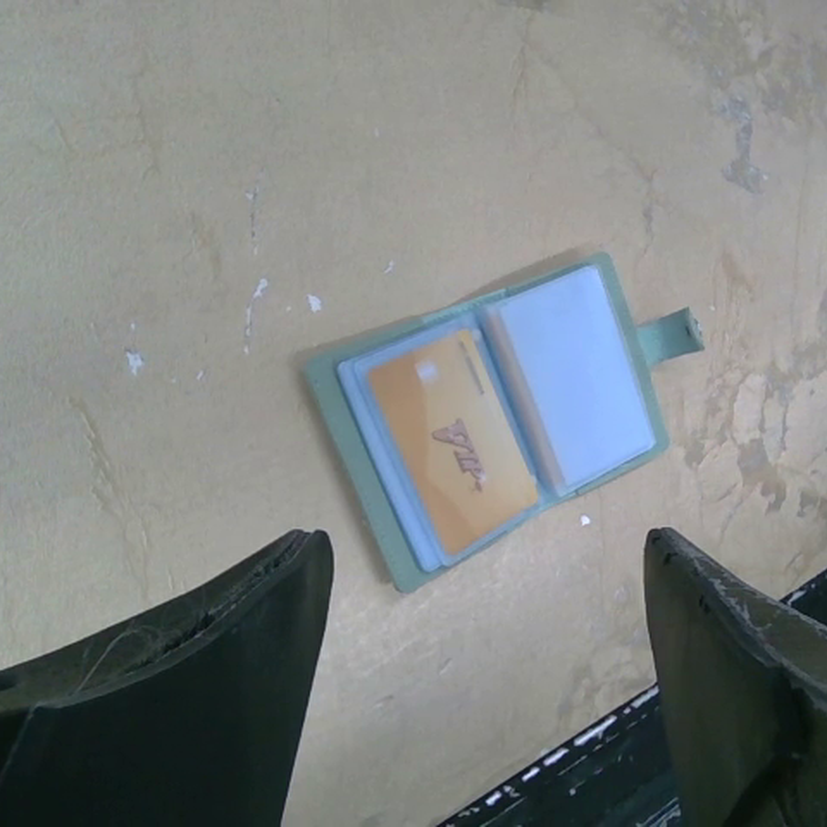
### real length of the gold credit card in m?
0.084 m

